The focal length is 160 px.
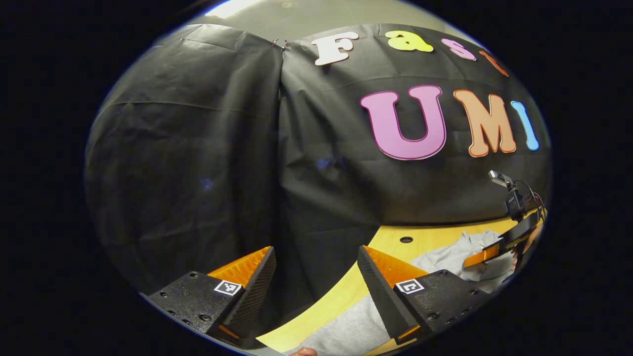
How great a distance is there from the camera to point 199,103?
12.41 inches

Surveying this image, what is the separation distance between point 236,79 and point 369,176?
2.218 feet

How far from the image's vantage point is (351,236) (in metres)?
0.661

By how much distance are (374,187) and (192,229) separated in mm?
654

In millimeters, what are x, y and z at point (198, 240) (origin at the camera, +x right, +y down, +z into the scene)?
(-312, 182, 305)

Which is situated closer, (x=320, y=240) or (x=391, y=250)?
(x=391, y=250)

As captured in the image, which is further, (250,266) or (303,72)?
(303,72)

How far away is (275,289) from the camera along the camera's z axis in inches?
21.05

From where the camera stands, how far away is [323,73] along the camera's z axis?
23.11 inches

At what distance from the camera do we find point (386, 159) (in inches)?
22.09

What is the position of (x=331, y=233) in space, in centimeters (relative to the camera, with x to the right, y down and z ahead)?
(7.2, 27.8, 67.8)

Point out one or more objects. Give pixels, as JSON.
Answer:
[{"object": "sweatshirt", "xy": [346, 327]}, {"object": "stand", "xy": [510, 196]}]

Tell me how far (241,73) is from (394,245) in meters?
0.940

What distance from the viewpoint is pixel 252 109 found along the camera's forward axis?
49.0cm

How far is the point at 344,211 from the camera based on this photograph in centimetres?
67.1

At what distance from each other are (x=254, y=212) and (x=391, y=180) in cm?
52.6

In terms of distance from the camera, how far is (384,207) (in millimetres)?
632

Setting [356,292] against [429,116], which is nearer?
[356,292]
